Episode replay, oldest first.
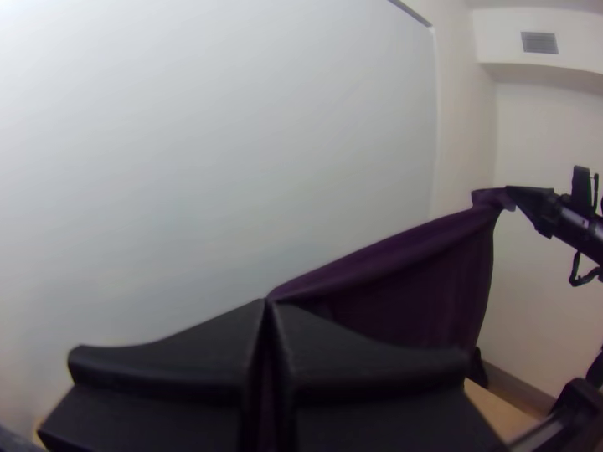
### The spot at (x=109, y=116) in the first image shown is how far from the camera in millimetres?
371 mm

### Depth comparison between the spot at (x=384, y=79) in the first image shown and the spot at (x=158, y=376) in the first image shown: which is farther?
the spot at (x=384, y=79) in the first image shown

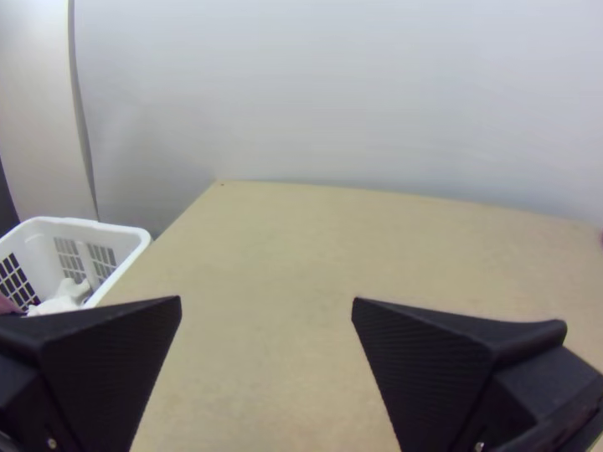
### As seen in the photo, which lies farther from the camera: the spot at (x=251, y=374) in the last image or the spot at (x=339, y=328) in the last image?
the spot at (x=339, y=328) in the last image

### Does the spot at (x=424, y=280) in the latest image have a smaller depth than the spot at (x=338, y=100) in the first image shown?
yep

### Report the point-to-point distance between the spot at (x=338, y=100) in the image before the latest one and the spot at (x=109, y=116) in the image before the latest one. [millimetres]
470 mm

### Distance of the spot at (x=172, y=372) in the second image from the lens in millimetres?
208 mm

